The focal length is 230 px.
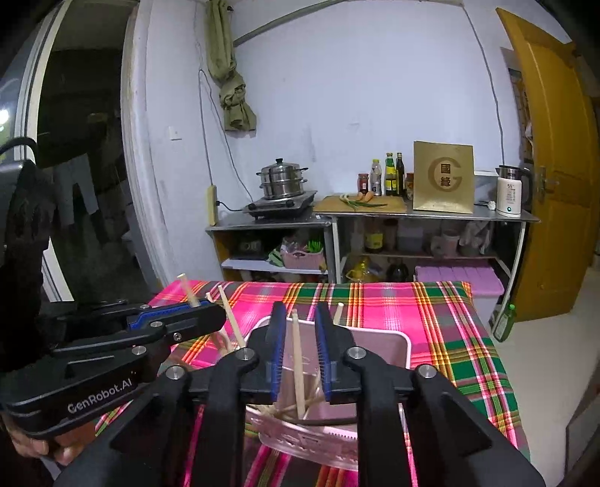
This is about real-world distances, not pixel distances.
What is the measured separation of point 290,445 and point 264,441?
0.132ft

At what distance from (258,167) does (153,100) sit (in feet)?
2.913

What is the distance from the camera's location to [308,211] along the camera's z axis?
3.978 feet

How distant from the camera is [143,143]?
0.858 meters

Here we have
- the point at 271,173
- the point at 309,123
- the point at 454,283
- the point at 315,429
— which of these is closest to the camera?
the point at 315,429

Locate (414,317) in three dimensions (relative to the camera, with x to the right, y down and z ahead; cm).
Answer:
(21.5, 12.2, 37.8)

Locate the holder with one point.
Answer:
(375, 346)

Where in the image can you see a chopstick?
[298,369]

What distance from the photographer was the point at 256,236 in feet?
4.588

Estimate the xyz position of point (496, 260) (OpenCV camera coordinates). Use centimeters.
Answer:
(123.9, 5.9, 105.1)

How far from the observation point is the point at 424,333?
33.3cm

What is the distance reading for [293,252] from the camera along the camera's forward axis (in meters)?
1.196

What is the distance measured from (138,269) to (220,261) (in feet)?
6.004

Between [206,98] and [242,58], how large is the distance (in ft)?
1.635

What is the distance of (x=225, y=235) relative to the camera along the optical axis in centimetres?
138.6

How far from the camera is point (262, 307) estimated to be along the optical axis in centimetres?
48.0

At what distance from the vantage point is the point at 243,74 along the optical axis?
1271mm

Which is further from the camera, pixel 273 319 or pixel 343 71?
pixel 343 71

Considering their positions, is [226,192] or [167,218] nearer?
[167,218]
